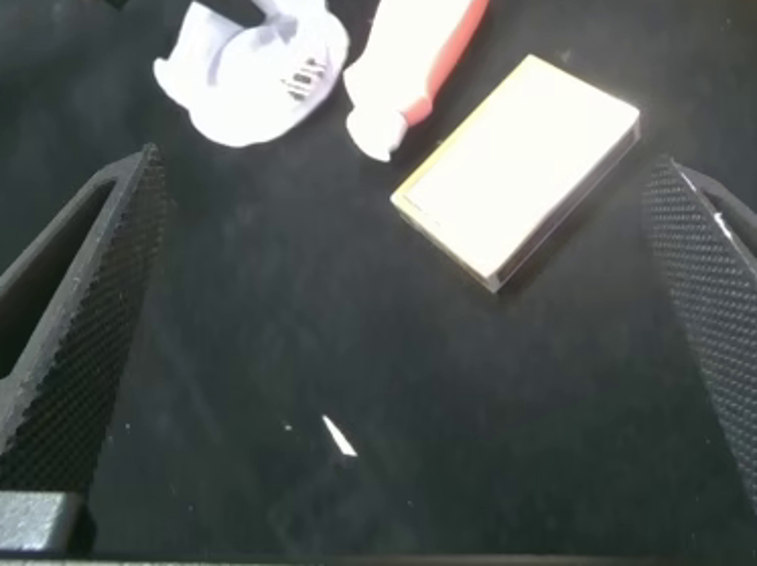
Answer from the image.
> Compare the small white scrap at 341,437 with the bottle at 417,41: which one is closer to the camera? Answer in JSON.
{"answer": "small white scrap"}
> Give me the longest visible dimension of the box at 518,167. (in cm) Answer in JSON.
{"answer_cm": 9.7}
